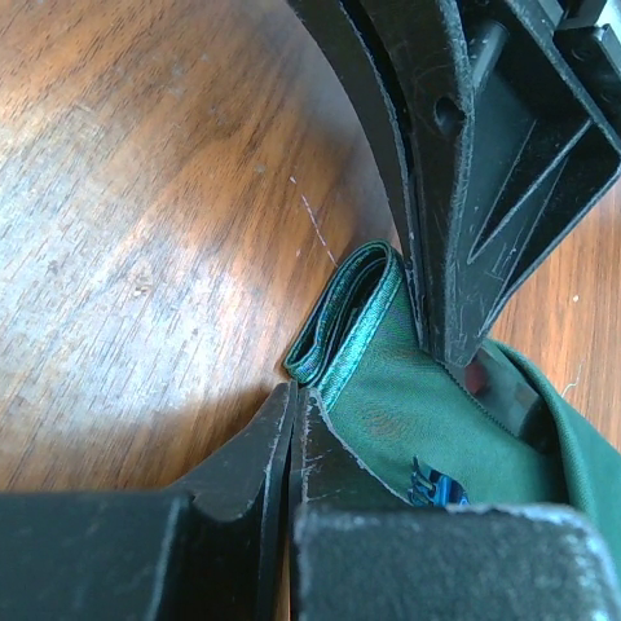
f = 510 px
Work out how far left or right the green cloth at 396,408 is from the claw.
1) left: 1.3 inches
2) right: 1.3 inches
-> 2
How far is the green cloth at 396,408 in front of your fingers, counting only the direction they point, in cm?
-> 1.0 centimetres
